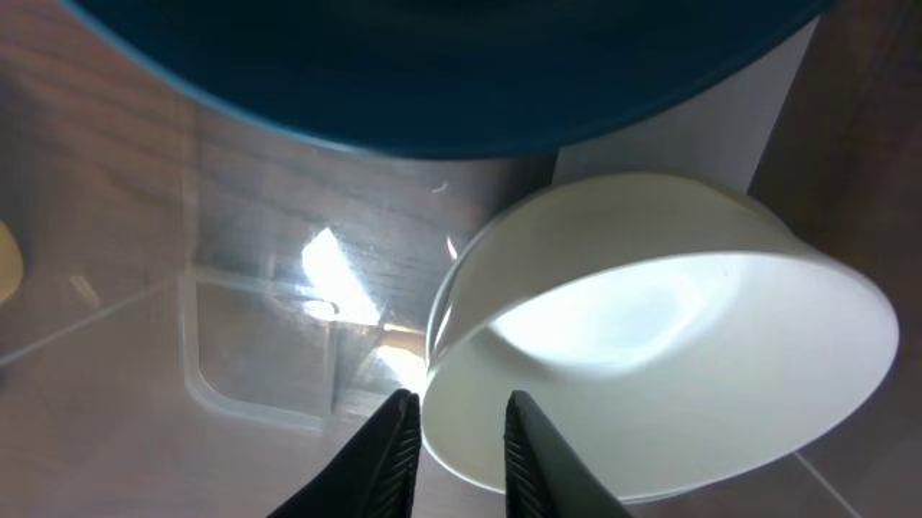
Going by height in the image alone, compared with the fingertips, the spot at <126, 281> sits higher.
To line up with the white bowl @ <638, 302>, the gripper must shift right.
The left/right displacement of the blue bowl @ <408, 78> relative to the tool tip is 0.01 m left.
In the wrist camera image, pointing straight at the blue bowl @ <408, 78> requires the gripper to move up.
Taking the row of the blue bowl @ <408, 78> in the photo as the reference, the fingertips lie below it.
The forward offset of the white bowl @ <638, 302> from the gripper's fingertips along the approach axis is 0.09 m.
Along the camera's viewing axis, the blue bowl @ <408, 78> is 0.11 m out.
